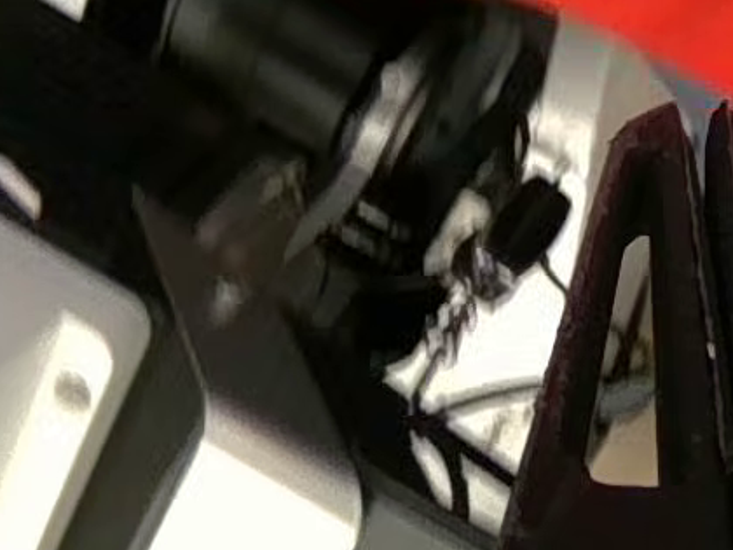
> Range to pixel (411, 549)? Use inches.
13.3 inches
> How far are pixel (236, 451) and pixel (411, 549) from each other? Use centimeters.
5.7 centimeters
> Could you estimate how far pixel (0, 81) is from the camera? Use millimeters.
439 millimeters
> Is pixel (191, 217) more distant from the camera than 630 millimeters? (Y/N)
N
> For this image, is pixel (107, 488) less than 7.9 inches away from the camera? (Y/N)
N
